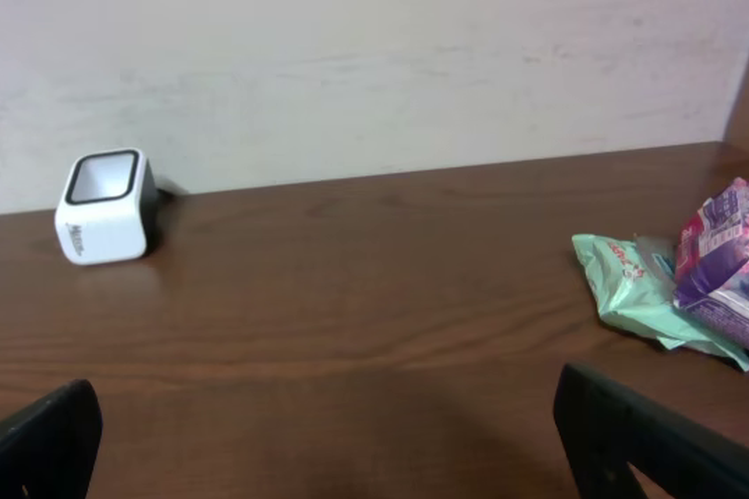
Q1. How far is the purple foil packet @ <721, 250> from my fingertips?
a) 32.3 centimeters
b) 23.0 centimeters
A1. a

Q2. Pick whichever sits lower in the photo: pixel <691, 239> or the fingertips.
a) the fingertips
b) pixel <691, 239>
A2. a

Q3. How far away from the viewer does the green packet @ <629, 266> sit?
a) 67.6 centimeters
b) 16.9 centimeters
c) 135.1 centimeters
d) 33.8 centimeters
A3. d

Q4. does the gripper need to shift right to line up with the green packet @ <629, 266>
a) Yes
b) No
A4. a

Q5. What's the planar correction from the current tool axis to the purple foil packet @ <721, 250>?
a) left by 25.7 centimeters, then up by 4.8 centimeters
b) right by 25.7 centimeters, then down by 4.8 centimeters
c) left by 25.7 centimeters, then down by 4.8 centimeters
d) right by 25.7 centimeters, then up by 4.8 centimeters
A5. b

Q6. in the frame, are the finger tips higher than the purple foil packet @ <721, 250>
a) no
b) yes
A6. a

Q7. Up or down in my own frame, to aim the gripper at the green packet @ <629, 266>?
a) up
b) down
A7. b

